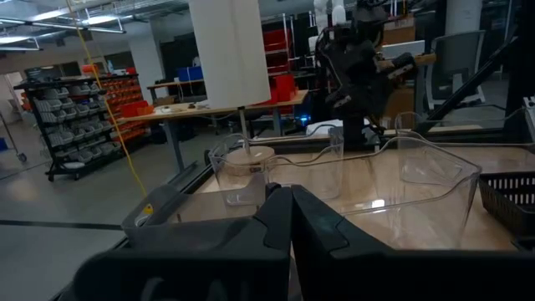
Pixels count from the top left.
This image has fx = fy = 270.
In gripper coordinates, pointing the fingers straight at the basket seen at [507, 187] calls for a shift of 338 millimetres right and 127 millimetres down.
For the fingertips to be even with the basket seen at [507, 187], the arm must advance 256 millimetres.
